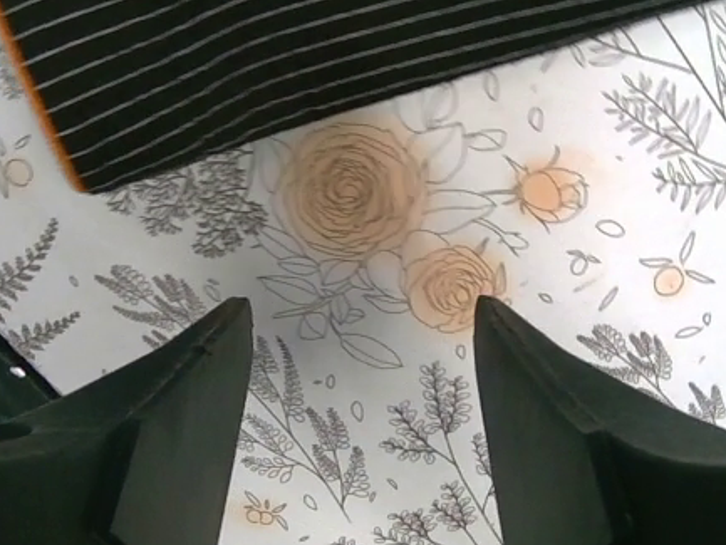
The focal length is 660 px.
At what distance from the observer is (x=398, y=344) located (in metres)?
0.199

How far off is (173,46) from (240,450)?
4.85 inches

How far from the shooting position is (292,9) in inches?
6.19

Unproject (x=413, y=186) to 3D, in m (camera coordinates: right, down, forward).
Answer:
(0.014, -0.024, 0.182)

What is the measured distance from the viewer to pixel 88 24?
5.72 inches

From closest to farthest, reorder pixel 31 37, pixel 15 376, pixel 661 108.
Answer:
pixel 31 37
pixel 661 108
pixel 15 376

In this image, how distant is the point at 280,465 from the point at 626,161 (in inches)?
5.47

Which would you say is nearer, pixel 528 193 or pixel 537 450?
pixel 537 450

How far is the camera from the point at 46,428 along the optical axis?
0.079 metres

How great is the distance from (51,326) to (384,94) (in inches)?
4.61

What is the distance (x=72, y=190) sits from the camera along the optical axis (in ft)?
0.588

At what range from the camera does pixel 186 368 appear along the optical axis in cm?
10.3

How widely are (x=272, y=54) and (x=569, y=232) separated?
9.6 cm

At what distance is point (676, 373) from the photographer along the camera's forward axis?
20.6 centimetres

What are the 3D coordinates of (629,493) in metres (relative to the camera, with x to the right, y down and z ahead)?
(0.025, 0.021, 0.063)

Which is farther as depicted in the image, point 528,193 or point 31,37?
point 528,193

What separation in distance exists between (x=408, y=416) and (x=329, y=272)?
0.054 m

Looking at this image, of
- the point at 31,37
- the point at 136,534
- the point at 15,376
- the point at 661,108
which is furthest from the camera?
the point at 15,376

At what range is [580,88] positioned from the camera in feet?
0.570

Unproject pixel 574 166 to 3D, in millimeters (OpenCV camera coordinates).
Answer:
(59, -30, 182)

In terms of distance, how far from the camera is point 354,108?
172 millimetres

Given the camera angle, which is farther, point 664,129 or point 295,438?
point 295,438

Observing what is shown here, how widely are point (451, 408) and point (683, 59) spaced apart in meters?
0.120
